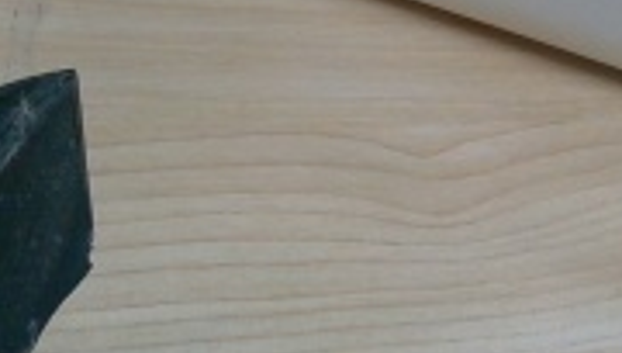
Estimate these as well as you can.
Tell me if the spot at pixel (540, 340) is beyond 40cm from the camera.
no
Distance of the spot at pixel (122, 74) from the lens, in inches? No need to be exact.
~10in
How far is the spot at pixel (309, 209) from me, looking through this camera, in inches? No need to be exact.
~8in
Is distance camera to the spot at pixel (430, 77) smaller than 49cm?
yes
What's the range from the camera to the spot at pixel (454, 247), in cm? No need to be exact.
~20cm
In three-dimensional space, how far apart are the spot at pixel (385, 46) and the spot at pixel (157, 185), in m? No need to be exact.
~0.11m
